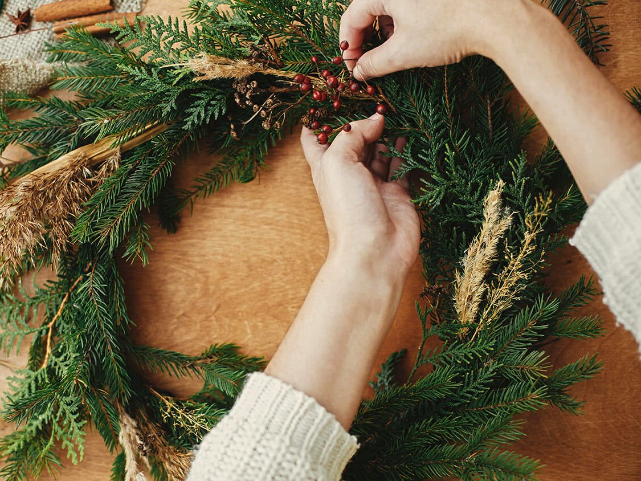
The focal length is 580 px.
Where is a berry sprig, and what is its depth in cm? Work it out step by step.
Position in the image: (334, 93)
Edges: (317, 140), (348, 43)
Size in pixels = sqrt((348 - 317)^2 + (140 - 43)^2) = 102 px
True size ≈ 7.0 cm
Depth = focal length * true size / size in pixels = 580 * 7.0 / 102 = 39.8 cm
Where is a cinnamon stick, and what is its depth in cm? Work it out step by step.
Position in the image: (93, 20)
Edges: (52, 27), (137, 13)
Size in pixels = sqrt((137 - 52)^2 + (27 - 13)^2) = 86 px
True size ≈ 7.0 cm
Depth = focal length * true size / size in pixels = 580 * 7.0 / 86 = 47.2 cm
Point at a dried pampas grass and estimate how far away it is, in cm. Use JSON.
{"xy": [33, 211], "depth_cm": 40.6}
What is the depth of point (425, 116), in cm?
39.0
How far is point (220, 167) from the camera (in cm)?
45.3
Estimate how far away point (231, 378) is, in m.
0.43
